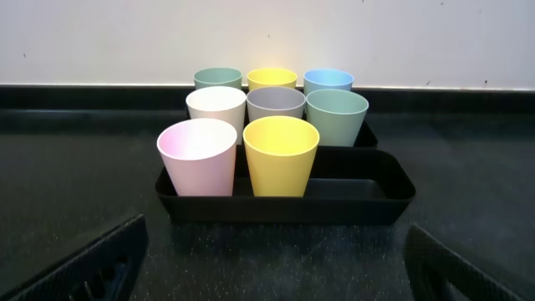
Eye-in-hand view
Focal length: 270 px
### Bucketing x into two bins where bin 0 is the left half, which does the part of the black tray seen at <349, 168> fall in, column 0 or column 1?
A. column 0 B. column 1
B. column 1

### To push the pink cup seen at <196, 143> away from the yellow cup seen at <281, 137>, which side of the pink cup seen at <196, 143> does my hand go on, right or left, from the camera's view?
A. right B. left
A. right

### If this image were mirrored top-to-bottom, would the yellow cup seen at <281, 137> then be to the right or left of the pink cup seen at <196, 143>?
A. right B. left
A. right

